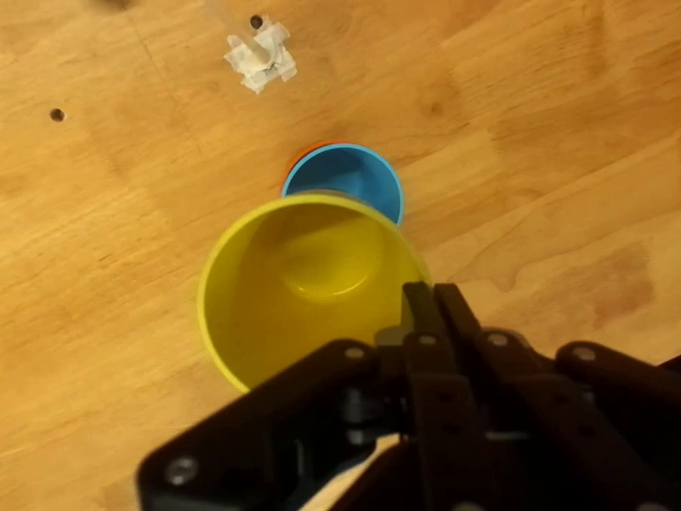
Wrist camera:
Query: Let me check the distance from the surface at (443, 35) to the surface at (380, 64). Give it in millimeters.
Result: 53 mm.
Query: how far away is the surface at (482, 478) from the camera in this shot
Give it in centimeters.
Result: 7.5 cm.
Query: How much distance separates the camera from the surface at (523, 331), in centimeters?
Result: 49.4 cm.
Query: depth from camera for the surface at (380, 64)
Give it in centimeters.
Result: 39.9 cm.
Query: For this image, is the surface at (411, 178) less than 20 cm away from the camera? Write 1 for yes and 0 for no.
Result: 0
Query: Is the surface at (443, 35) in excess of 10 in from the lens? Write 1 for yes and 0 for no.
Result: 1
